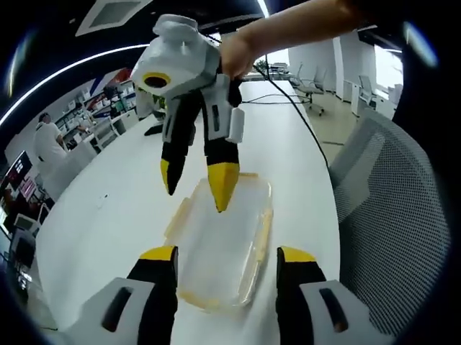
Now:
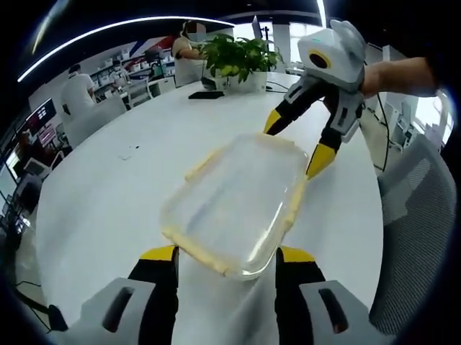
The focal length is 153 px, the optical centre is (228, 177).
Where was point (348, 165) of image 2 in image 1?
[292, 165]
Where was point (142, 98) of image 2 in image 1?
[110, 136]
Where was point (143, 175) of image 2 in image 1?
[115, 220]
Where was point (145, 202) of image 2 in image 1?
[120, 241]
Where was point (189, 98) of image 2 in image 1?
[145, 135]
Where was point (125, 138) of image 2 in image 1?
[97, 187]
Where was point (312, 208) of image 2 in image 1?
[249, 220]
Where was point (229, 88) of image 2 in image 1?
hidden
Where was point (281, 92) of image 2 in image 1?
hidden
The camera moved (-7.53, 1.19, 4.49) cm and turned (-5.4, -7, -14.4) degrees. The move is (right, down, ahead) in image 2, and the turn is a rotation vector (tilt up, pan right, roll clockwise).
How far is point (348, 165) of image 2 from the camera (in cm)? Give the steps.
In image 1: (292, 165)
Lens distortion: too large to triangulate
Depth: about 25.6 cm
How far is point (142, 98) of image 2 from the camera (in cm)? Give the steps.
In image 1: (110, 136)
Lens distortion: too large to triangulate
Depth: about 242.5 cm
